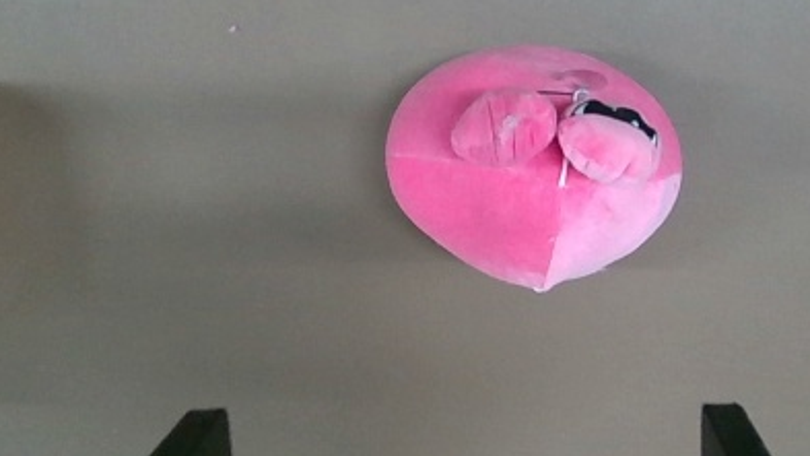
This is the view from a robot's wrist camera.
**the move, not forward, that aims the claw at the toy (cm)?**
You'd go 2.2 cm right and 1.0 cm up.

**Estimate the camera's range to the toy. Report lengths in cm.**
It's 42.8 cm away.

